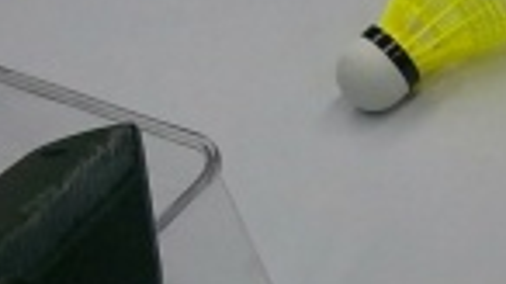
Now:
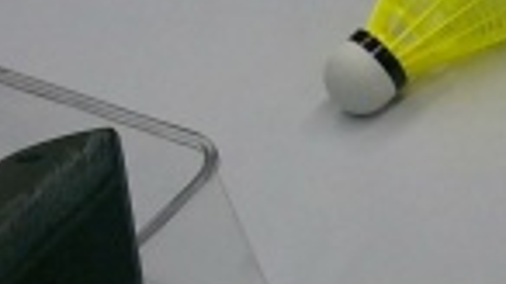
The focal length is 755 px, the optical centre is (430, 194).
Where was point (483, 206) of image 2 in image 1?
[492, 205]
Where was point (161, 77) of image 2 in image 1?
[169, 76]
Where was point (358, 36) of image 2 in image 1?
[371, 32]
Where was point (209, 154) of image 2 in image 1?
[211, 155]
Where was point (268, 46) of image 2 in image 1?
[276, 44]
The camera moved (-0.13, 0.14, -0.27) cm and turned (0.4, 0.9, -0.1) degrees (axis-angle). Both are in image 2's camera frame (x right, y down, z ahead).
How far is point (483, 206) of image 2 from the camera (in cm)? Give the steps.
Match in image 1: (492, 205)
Lens distortion: small
Corrected for the turn = (492, 205) rotated by (-0.4, -0.9, 0.1) degrees = (480, 210)
Shift in y = 210 - 206 = 4 px, too small to triangulate
Depth ~ 23.5 cm
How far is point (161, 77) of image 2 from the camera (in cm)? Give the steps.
Match in image 1: (169, 76)
Lens distortion: small
Corrected for the turn = (169, 76) rotated by (-0.4, -0.9, 0.1) degrees = (156, 80)
Shift in x = 156 - 161 = -5 px, too small to triangulate
Depth ~ 32.2 cm
